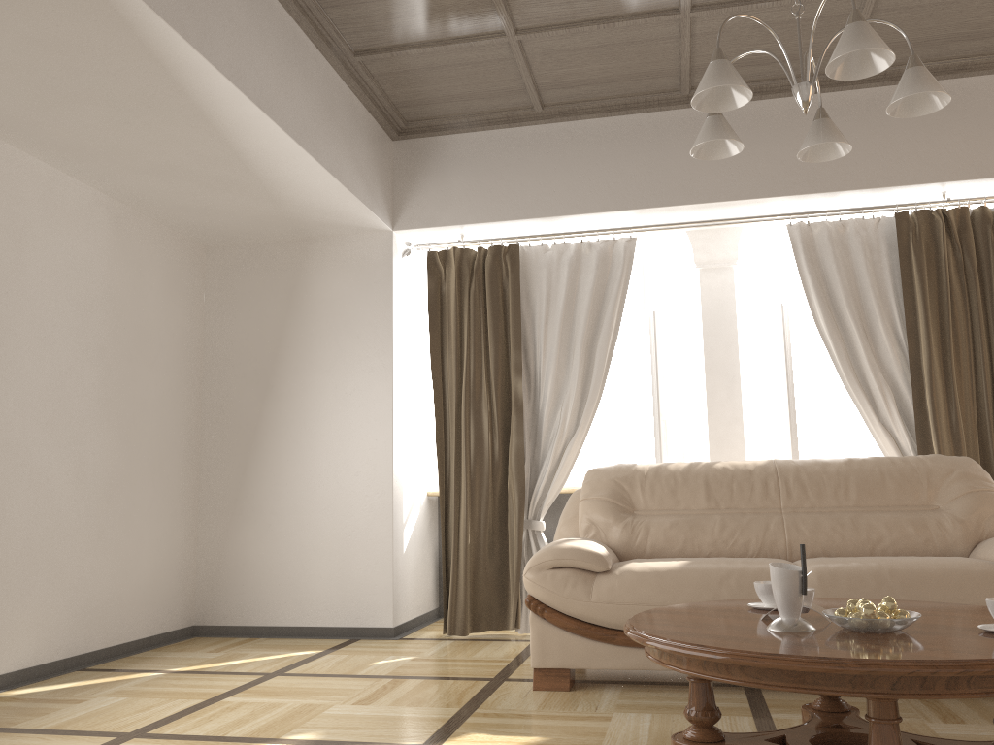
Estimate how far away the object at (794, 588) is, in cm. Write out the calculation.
Endpoints: (801, 544), (812, 631)
Actual size ≈ 22.1 cm
Size in pixels = √((812 − 801)² + (631 − 544)²) = 88 px
Focal length ≈ 860 px
Depth = focal length × actual size ÷ size in pixels = 860 × 22.1 ÷ 88 = 216.0 cm
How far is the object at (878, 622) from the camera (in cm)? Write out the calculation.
Endpoints: (822, 612), (921, 616)
Actual size ≈ 24.4 cm
Size in pixels = √((921 − 822)² + (616 − 612)²) = 99 px
Depth = focal length × actual size ÷ size in pixels = 860 × 24.4 ÷ 99 = 212.0 cm
